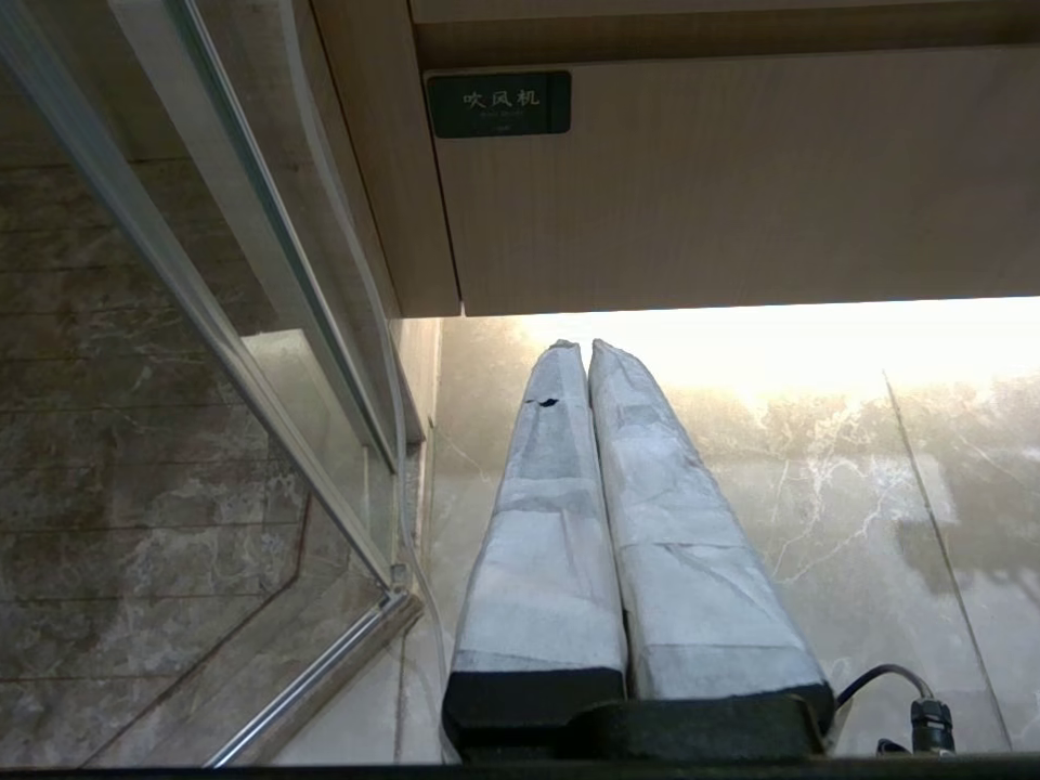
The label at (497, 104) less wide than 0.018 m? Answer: nope
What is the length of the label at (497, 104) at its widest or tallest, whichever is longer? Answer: The span of the label at (497, 104) along its longest direction is 0.094 m.
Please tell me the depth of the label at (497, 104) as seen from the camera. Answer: The label at (497, 104) sits 0.458 m from the camera.
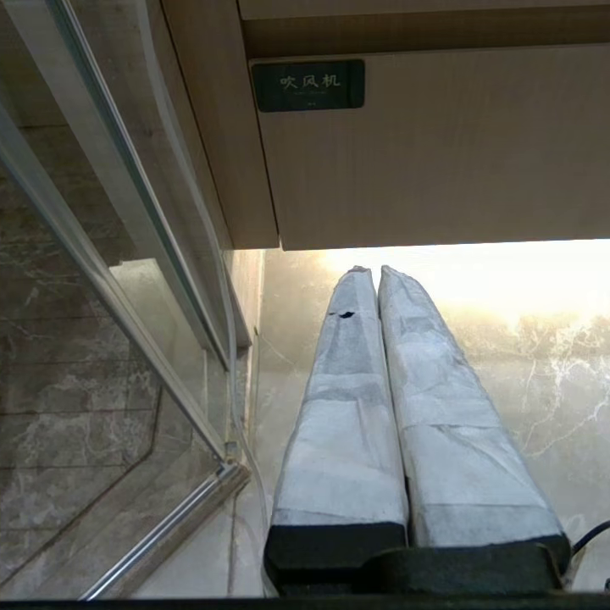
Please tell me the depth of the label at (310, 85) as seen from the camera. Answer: The label at (310, 85) sits 0.461 m from the camera.
